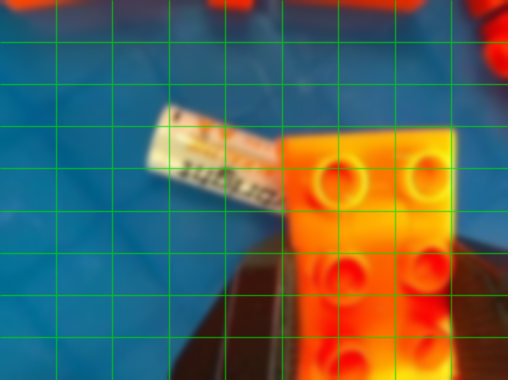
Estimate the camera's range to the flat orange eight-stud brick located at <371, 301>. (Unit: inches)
approx. 3.6 inches
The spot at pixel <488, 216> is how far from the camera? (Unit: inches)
approx. 4.6 inches
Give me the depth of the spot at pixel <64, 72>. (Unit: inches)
approx. 4.3 inches
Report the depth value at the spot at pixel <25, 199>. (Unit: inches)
approx. 4.2 inches
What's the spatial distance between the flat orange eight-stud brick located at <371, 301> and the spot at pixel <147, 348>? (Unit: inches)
approx. 2.0 inches
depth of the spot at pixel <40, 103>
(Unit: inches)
approx. 4.2 inches
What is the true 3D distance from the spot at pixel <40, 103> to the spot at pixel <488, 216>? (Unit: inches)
approx. 4.0 inches
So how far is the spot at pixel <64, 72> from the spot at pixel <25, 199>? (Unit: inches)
approx. 1.1 inches
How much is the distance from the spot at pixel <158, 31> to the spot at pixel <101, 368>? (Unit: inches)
approx. 2.8 inches
